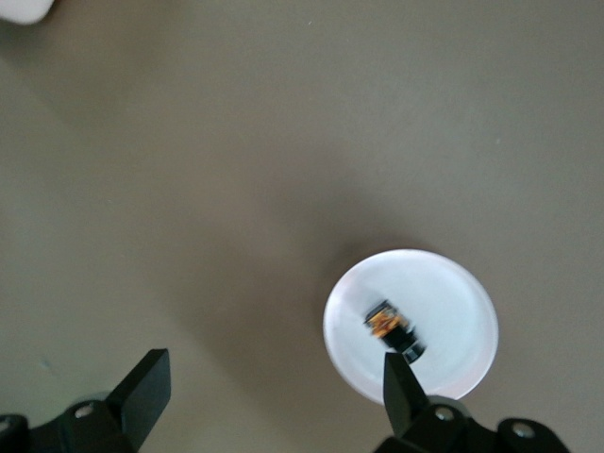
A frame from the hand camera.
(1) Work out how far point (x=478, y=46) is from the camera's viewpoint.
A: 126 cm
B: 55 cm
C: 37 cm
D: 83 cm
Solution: C: 37 cm
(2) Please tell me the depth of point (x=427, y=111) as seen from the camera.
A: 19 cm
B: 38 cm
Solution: B: 38 cm
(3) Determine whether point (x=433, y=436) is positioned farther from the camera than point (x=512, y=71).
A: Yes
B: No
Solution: B: No
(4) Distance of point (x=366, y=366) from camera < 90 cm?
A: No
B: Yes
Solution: B: Yes
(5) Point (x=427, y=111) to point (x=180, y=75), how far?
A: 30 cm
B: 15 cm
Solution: A: 30 cm
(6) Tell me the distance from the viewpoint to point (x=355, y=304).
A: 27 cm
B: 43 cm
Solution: B: 43 cm
